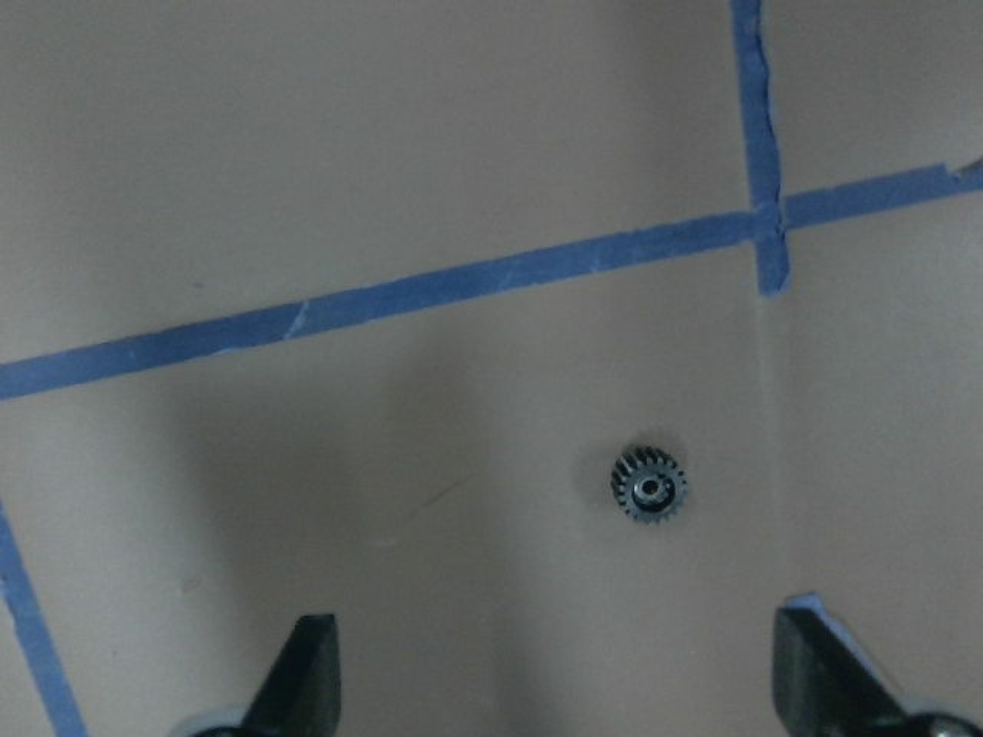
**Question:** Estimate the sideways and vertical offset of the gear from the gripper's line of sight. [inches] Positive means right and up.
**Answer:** 1.3, 0.7

